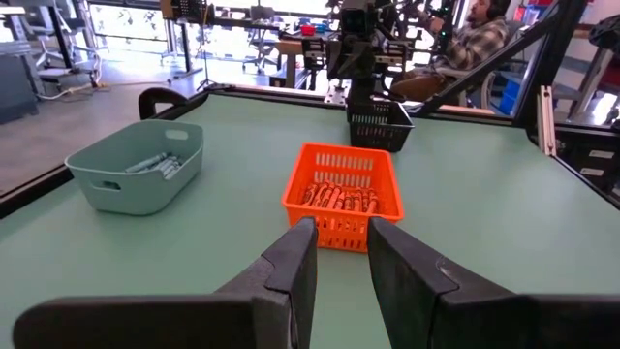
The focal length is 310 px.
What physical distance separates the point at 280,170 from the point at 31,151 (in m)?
2.549

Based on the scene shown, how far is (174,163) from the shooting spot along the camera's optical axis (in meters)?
0.436

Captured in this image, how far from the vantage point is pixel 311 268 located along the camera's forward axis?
0.084 metres

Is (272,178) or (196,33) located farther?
(196,33)

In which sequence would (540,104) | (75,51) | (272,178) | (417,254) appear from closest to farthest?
(417,254) < (272,178) < (540,104) < (75,51)

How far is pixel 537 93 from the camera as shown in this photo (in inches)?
26.46

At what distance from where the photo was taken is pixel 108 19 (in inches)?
153.25

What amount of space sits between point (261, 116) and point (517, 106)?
1.916ft

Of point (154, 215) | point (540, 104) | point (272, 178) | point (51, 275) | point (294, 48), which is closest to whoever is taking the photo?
point (51, 275)

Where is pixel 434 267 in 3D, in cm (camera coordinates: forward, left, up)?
(6.9, -2.7, -2.0)

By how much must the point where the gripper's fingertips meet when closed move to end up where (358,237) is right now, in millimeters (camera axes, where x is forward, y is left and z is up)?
(203, -36, -41)

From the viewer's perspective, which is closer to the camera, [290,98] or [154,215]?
[154,215]

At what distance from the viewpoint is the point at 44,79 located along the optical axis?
10.647 feet

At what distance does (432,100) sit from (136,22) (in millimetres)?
4436

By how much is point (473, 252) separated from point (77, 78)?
14.531 ft

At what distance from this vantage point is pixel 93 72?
11.688 ft

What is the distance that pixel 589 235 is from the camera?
39.1 cm

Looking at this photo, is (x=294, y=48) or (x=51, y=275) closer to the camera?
(x=51, y=275)

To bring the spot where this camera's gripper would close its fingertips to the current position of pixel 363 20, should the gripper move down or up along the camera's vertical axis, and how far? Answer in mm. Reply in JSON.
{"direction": "up", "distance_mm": 275}

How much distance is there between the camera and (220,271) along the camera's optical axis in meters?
0.299

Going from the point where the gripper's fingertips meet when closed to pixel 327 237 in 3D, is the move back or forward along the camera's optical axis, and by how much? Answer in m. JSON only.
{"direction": "forward", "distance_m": 0.208}

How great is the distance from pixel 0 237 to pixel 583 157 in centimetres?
102.6

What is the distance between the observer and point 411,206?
0.417 metres

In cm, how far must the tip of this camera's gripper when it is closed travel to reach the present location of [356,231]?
20.2

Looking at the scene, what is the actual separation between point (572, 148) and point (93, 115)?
3.397m

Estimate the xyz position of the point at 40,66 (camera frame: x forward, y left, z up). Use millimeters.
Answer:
(3378, 2969, 1208)

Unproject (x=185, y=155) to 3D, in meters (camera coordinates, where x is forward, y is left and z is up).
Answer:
(0.456, 0.185, 0.032)
